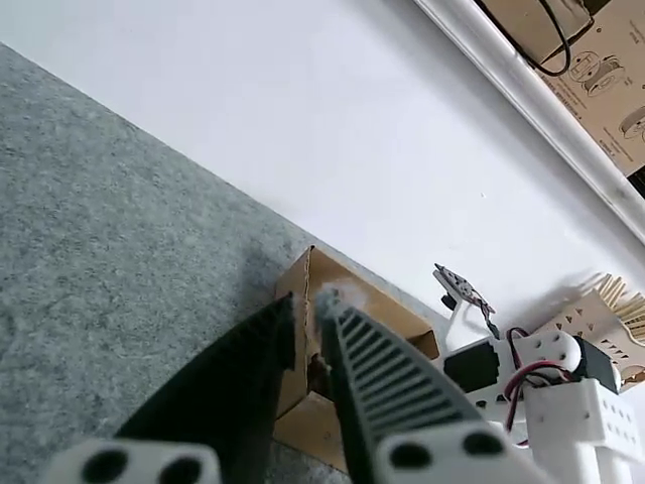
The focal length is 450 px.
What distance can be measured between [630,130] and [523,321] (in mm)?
281

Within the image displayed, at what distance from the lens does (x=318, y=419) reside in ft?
0.910

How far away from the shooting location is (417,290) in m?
0.598

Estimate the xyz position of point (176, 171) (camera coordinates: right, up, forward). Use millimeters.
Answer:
(-138, 65, 428)

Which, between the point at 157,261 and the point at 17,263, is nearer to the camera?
the point at 17,263

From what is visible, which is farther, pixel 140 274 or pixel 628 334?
pixel 628 334

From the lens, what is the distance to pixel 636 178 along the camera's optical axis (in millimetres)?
619

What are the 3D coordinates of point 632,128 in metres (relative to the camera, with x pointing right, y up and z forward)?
(0.347, 0.127, 0.510)

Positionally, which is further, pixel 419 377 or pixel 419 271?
pixel 419 271

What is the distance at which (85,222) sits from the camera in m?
0.310

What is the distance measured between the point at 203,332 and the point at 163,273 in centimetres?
5.2

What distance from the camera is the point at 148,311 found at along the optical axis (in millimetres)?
295

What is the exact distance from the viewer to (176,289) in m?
0.324

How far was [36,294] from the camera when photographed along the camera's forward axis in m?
0.250

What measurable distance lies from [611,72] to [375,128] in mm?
259

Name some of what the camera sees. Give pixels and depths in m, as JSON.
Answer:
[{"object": "box", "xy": [398, 321], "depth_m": 0.437}, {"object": "white wall", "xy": [303, 121], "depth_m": 0.445}]

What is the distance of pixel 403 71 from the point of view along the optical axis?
0.421 metres

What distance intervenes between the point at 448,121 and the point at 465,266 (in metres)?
0.203
